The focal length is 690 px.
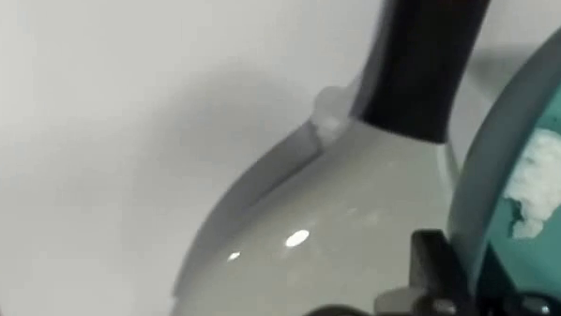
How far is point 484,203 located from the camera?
0.460 feet

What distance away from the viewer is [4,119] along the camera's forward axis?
0.977 ft

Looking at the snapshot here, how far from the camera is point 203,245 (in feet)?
1.04

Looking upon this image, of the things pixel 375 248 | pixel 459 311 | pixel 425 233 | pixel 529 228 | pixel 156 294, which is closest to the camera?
pixel 459 311

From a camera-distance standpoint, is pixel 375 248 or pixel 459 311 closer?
pixel 459 311

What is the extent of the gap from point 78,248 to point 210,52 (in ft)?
0.36

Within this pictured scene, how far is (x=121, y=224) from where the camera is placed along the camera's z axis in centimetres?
31.4

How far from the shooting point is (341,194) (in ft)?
0.90

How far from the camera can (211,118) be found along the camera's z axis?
0.973 feet

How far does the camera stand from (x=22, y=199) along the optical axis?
1.018 ft

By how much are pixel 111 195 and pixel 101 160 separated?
16 mm

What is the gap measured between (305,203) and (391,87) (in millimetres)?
58

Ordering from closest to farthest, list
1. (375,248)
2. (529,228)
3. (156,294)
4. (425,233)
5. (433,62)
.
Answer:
(425,233) < (529,228) < (433,62) < (375,248) < (156,294)

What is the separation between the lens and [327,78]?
29.0cm

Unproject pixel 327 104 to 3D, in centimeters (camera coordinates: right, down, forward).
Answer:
(2.0, -2.2, 29.3)

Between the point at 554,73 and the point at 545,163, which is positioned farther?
the point at 545,163

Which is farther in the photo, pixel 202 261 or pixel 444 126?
pixel 202 261

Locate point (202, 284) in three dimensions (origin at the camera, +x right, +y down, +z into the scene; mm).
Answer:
(-33, 54, 293)

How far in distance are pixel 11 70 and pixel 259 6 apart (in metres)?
0.10

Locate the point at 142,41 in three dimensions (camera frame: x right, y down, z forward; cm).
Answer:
(-5.6, -4.7, 28.6)

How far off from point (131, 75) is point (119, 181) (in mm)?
48

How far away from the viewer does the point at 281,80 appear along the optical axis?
11.43 inches

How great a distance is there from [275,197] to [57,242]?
0.348 feet
